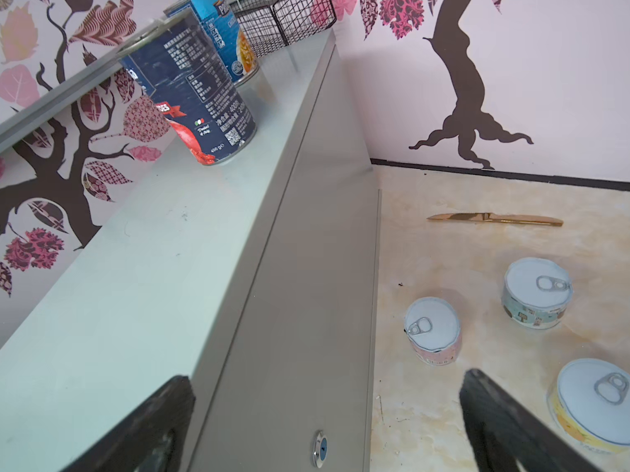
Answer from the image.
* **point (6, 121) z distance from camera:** 19.8 in
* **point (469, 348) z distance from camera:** 16.0 in
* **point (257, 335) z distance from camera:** 7.5 in
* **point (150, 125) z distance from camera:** 27.0 in
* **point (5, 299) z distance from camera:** 22.7 in
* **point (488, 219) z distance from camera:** 20.2 in
